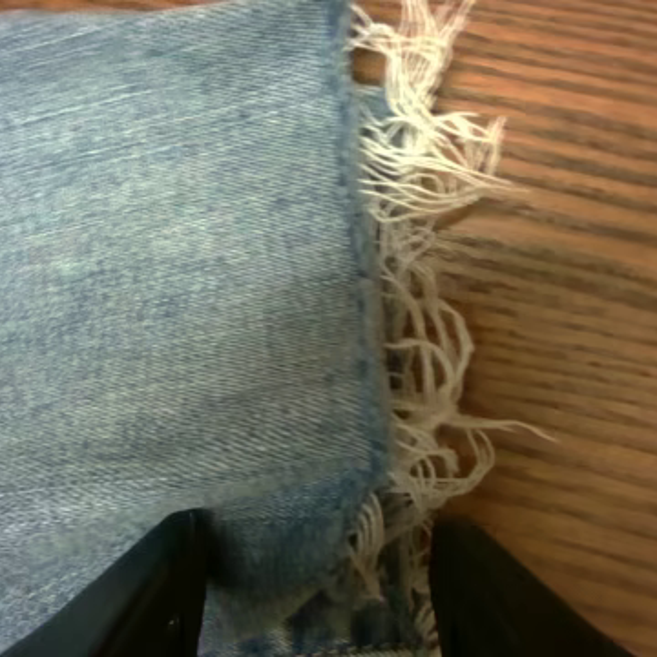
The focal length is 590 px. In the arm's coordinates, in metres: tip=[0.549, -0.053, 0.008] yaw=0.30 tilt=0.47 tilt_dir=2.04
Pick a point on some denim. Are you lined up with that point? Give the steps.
Denim: pixel (59, 322)
Spot straight below the gripper: (316, 534)
Error right in the picture ≈ -0.048 m
Error up in the picture ≈ 0.036 m
Picture right, in the arm's axes = (cos(yaw), sin(yaw)) = (cos(0.30), sin(0.30)) = (0.955, 0.296)
Picture up, in the arm's axes = (-sin(yaw), cos(yaw)) = (-0.296, 0.955)
Move = error right · picture right + error up · picture up = -0.048 · (0.955, 0.296) + 0.036 · (-0.296, 0.955) = (-0.056, 0.020) m
Target = tip + move = (0.549, -0.053) + (-0.056, 0.020) = (0.493, -0.033) m
Distance to move = √((-0.056)² + 0.020²) = 0.059 m
Lined up (within 0.02 m)? 0.059 ≥ 0.02, so no
